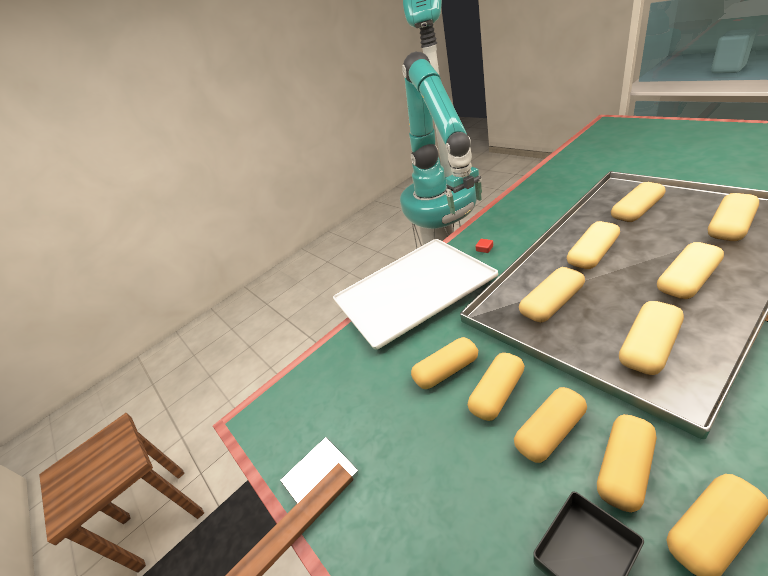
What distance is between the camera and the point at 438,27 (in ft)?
11.999

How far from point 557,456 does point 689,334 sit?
0.462 meters

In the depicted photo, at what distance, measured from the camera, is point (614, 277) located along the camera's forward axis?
1.138 m

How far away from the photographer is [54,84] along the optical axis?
2074 mm

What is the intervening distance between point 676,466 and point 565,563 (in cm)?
28.9

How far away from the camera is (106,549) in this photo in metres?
1.532

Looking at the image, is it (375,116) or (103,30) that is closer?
(103,30)

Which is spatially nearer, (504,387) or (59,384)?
(504,387)

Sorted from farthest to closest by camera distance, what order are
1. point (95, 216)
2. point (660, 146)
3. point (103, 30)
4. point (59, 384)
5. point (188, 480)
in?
point (59, 384) > point (95, 216) > point (103, 30) > point (188, 480) > point (660, 146)

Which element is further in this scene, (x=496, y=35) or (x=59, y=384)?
(x=496, y=35)

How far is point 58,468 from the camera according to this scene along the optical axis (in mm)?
1586

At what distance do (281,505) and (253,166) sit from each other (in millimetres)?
2603

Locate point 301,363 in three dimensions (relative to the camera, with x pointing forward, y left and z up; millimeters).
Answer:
(1189, 252, -230)

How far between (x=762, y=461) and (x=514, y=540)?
1.569 feet

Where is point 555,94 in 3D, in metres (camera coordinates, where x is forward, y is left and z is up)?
(3.269, -1.438, 1.622)

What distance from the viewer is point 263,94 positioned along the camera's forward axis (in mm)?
2805

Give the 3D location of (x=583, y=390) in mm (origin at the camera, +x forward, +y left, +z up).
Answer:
(905, -463, -238)

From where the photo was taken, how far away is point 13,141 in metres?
2.043

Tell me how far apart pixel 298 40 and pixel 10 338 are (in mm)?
2688

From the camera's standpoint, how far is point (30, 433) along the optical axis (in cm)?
248.7

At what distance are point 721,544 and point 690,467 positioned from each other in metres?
0.157

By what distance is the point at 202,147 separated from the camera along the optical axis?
8.709 ft

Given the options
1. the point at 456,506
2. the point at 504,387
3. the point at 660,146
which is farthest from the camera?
the point at 660,146
